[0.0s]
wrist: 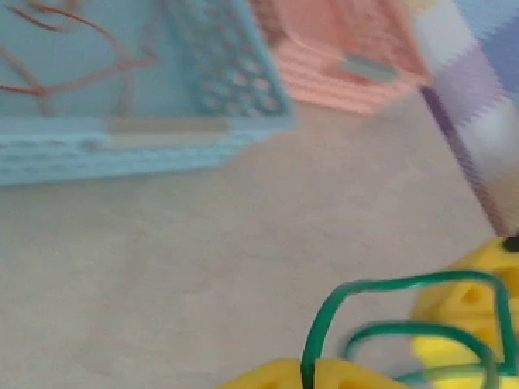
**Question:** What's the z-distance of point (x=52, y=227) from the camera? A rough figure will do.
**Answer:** about 323 millimeters

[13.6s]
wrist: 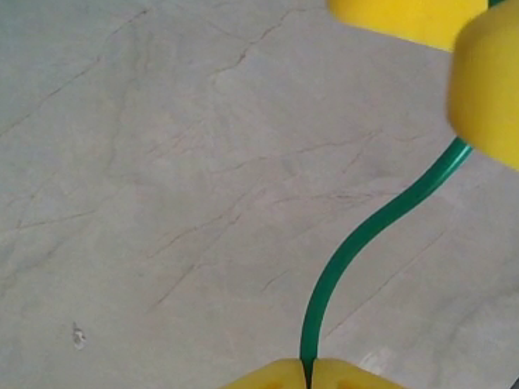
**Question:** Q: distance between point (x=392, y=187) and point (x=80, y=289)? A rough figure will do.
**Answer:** about 170 millimeters

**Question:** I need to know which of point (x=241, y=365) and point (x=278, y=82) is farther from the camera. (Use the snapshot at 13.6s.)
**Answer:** point (x=278, y=82)

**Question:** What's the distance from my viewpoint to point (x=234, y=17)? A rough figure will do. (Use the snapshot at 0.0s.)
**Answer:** about 398 millimeters

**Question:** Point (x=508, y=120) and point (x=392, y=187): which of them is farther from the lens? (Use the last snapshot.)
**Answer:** point (x=392, y=187)

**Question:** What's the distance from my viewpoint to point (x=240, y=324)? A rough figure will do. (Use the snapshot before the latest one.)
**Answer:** about 371 millimeters

